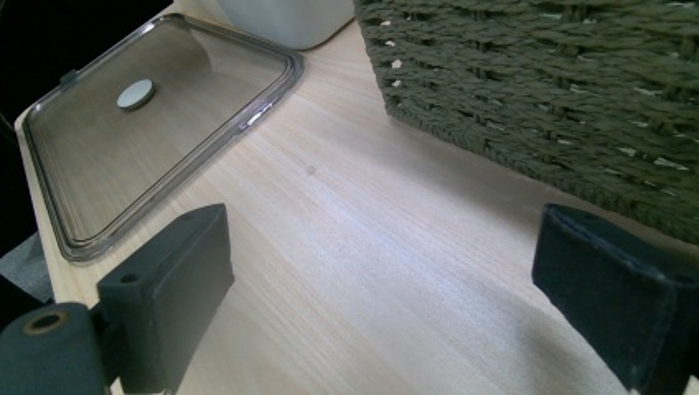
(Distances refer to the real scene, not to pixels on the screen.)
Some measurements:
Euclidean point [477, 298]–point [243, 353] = 3.8 inches
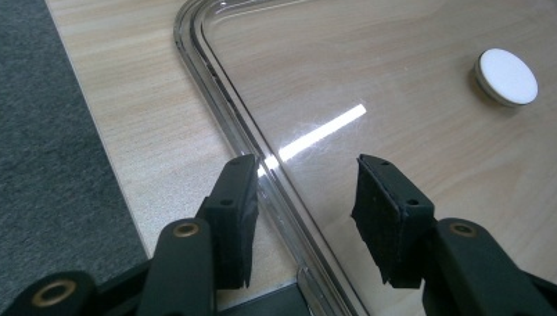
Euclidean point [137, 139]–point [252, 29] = 2.9 inches
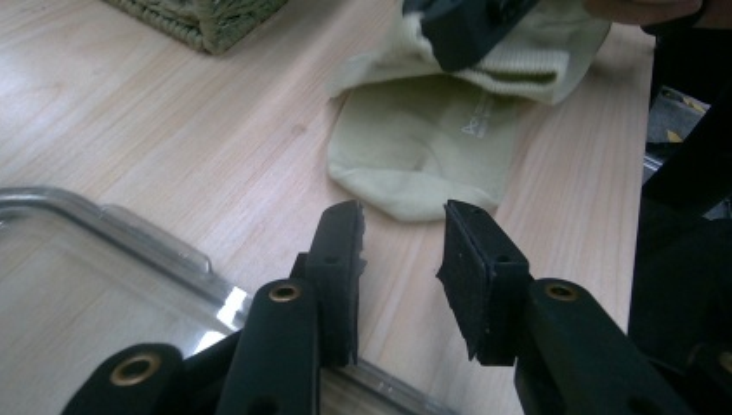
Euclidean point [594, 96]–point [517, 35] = 2.7 inches
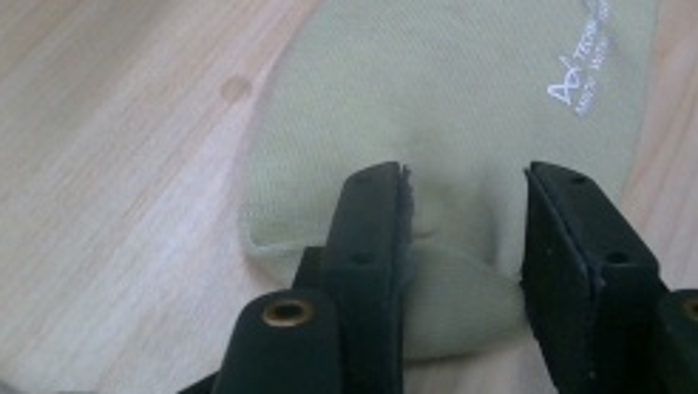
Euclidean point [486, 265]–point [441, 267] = 0.3 inches
